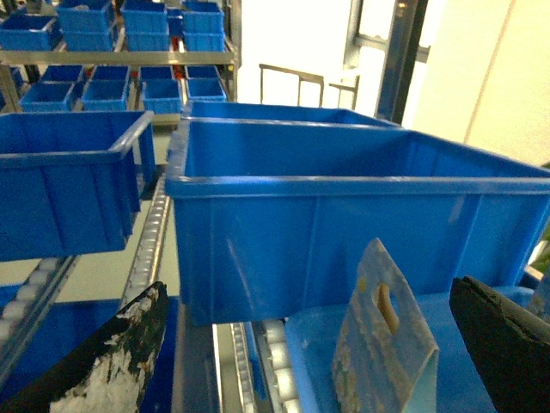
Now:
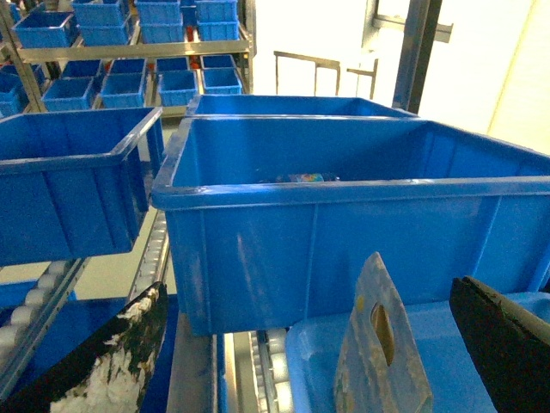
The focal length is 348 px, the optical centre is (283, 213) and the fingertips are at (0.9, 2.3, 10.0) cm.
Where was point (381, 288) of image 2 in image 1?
[383, 268]
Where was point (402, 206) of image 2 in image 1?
[394, 201]
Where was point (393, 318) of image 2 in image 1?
[396, 293]
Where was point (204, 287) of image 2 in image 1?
[209, 276]
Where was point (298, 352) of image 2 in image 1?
[297, 340]
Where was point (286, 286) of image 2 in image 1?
[286, 278]
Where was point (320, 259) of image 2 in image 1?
[320, 250]
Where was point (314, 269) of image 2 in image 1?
[313, 261]
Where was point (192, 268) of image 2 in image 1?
[198, 257]
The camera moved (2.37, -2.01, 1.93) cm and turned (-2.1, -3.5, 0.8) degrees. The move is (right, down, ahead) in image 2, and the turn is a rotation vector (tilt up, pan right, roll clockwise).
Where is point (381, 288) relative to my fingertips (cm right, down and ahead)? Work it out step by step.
In image 1: (383, 268)
Lens distortion: small
With the camera's turn undone = (383, 268) rotated by (2.1, 3.5, -0.8) degrees = (407, 254)
Disparity in y = 254 - 288 = -34 px
Pixels from centre = 254 - 213 = 41 px
Depth = (focal length * move down - pixels from centre * move ahead) / disparity = (348 * (-2.01) - 41 * 1.93) / (-34) = (-699.48 - 79.13) / (-34) = -778.61 / (-34) = 22.9 cm
Right of the camera = (x - centre x) * depth / focal length = (381 - 283) * 22.9 / 348 = 6.4 cm
Down from the camera = (y - centre y) * depth / focal length = (288 - 213) * 22.9 / 348 = 4.9 cm
Offset = (right, down, depth) - fingertips = (6.4, 4.9, 22.9) - (0.9, 2.3, 10.0) = (5.5, 2.6, 12.9) cm
Between the fingers? no
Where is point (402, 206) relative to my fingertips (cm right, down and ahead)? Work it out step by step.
In image 1: (394, 201)
Lens distortion: small
With the camera's turn undone = (394, 201) rotated by (2.1, 3.5, -0.8) degrees = (418, 186)
Disparity in y = 186 - 206 = -20 px
Pixels from centre = 186 - 213 = -27 px
Depth = (focal length * move down - pixels from centre * move ahead) / disparity = (348 * (-2.01) - (-27) * 1.93) / (-20) = (-699.48 - (-52.11)) / (-20) = -647.37 / (-20) = 32.4 cm
Right of the camera = (x - centre x) * depth / focal length = (402 - 283) * 32.4 / 348 = 11.1 cm
Down from the camera = (y - centre y) * depth / focal length = (206 - 213) * 32.4 / 348 = -0.7 cm
Offset = (right, down, depth) - fingertips = (11.1, -0.7, 32.4) - (0.9, 2.3, 10.0) = (10.2, -3.0, 22.4) cm
Between the fingers? no
